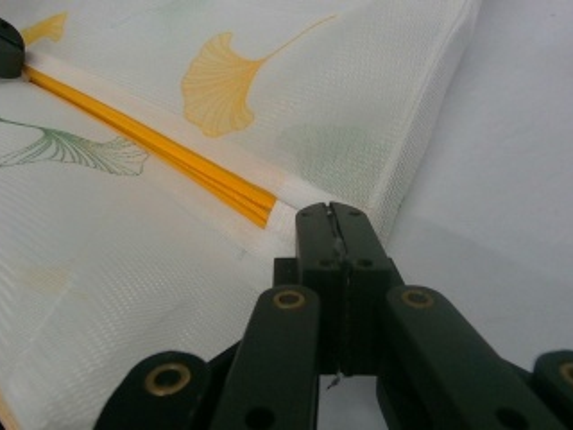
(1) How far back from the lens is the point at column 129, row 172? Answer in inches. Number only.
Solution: 5.6
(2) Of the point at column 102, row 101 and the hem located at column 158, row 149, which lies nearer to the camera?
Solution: hem located at column 158, row 149
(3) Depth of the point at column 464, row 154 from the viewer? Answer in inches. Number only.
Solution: 4.3
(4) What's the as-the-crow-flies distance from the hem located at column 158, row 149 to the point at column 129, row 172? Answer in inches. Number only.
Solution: 0.5
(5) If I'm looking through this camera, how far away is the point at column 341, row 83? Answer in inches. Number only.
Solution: 4.5
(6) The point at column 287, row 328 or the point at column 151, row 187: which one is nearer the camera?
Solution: point at column 287, row 328
